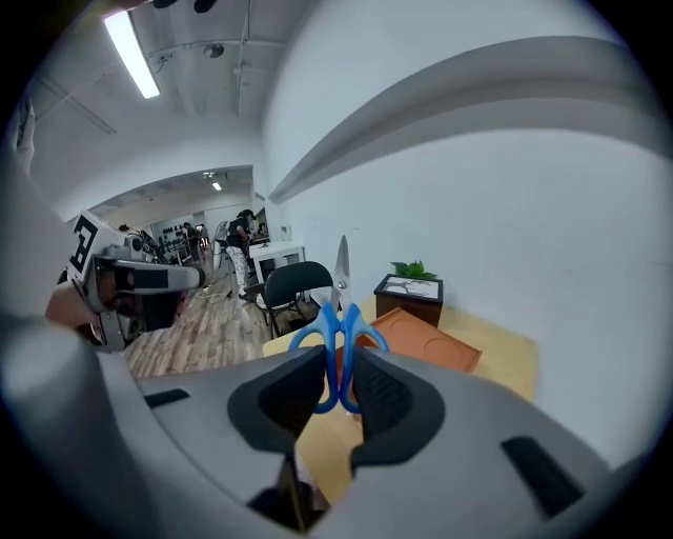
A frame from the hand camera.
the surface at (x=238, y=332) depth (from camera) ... 1604mm.
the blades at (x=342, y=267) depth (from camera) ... 142mm.
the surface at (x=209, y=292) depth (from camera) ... 2652mm.
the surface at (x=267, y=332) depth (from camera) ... 1624mm.
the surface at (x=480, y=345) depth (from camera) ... 346mm.
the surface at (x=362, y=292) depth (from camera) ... 1062mm.
